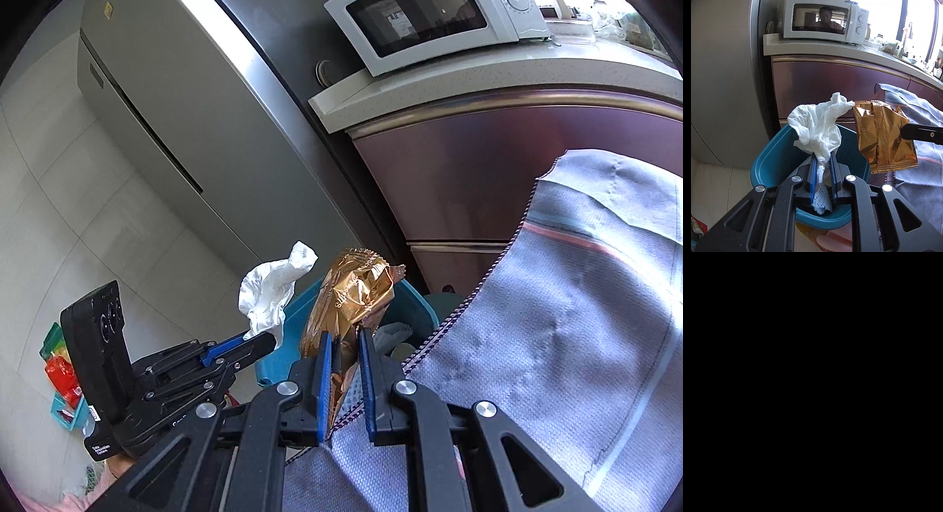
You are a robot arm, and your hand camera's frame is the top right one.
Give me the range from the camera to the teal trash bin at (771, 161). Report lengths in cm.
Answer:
21.5
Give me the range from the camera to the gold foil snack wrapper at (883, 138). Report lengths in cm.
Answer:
13.2
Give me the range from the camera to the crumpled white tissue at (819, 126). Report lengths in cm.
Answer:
12.9
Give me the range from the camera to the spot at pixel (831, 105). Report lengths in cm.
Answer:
13.7
